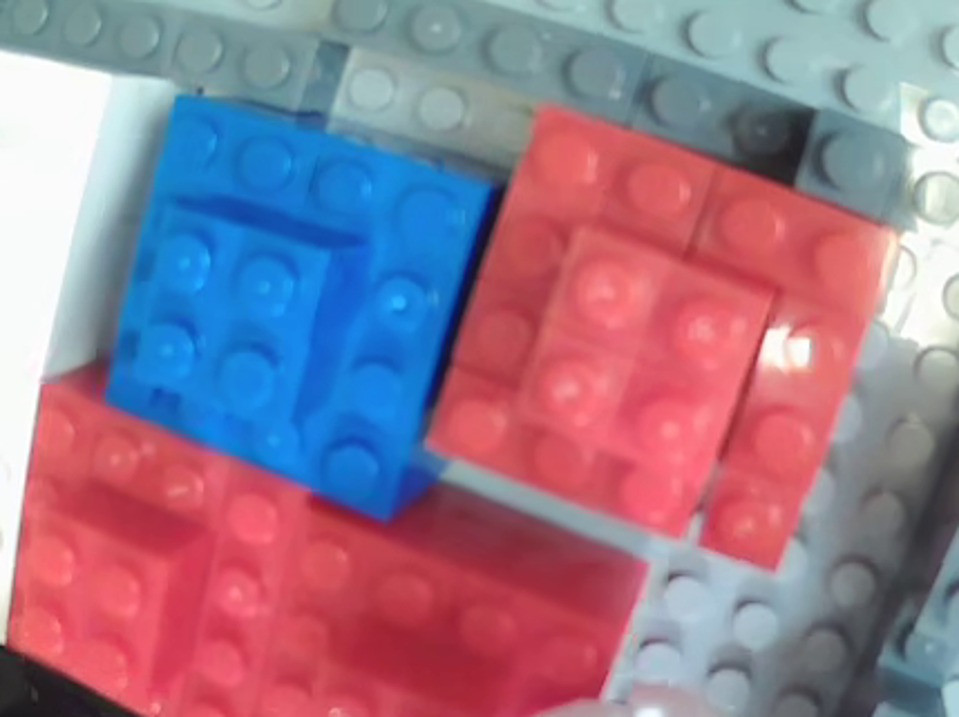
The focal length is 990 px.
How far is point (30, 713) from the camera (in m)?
0.111
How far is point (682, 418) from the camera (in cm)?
8.5
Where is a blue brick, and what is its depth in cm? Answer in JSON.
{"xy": [302, 257], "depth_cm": 8.7}
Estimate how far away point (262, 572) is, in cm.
10.2
